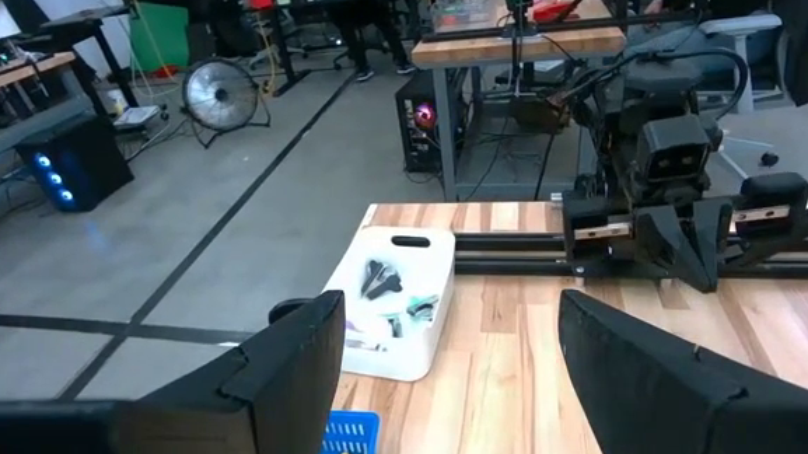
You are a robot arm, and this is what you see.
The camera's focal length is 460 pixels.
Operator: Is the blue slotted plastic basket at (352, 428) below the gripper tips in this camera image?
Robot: Yes
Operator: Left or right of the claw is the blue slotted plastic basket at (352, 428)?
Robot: Left
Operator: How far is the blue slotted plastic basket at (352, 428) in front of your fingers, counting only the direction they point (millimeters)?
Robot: 245 mm
